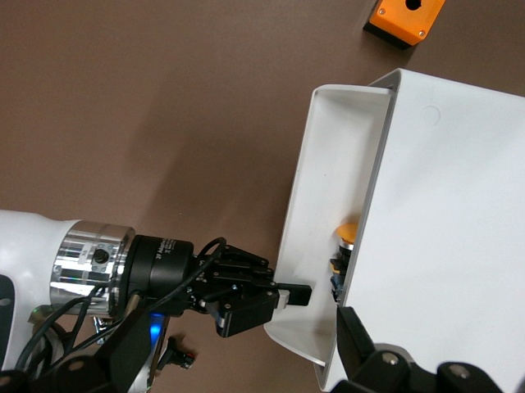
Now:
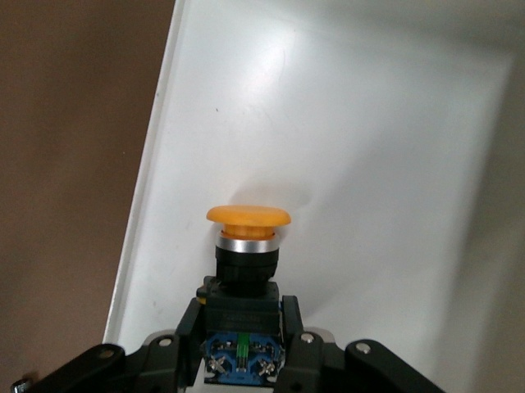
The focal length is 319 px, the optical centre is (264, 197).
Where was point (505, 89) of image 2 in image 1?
[366, 140]
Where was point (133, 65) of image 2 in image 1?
[150, 90]
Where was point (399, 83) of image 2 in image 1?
[310, 139]
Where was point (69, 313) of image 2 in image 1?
hidden
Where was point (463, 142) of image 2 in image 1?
[345, 168]
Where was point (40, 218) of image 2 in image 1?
[94, 203]
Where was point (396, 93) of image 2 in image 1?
[308, 144]
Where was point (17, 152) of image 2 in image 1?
[73, 158]
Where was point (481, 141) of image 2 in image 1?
[354, 167]
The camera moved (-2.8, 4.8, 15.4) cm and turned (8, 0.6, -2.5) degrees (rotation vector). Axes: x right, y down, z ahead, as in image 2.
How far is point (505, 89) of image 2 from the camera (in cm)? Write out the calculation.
Match in image 1: (366, 140)
Lens distortion: small
With the camera's turn undone = (366, 140) rotated by (-8, -0.6, 2.5) degrees = (362, 190)
Parallax in x = 362 − 505 = -143 px
Pixels from centre = 362 − 264 = 98 px
Depth = (focal length × move right − pixels from centre × move ahead) ÷ parallax = (319 × (-2.8) − 98 × 15.4) ÷ (-143) = (-893.2 − 1509.2) ÷ (-143) = -2402.4 ÷ (-143) = 16.8 cm
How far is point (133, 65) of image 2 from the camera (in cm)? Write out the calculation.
Match in image 1: (150, 90)
Lens distortion: small
With the camera's turn undone = (150, 90) rotated by (-8, -0.6, 2.5) degrees = (154, 133)
Parallax in y = 133 − 65 = 68 px
Pixels from centre = 133 − 197 = -64 px
Depth = (focal length × move down − pixels from centre × move ahead) ÷ parallax = (319 × 4.8 − (-64) × 15.4) ÷ 68 = (1531.2 − (-985.6)) ÷ 68 = 2516.8 ÷ 68 = 37.0 cm
